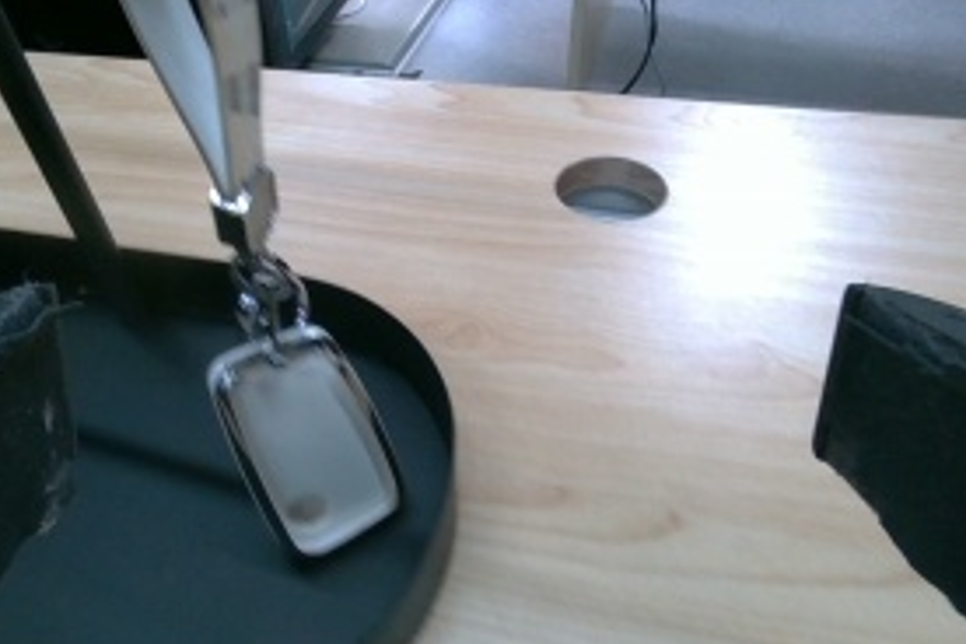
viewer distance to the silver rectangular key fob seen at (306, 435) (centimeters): 20.9
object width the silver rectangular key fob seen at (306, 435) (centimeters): 3.8
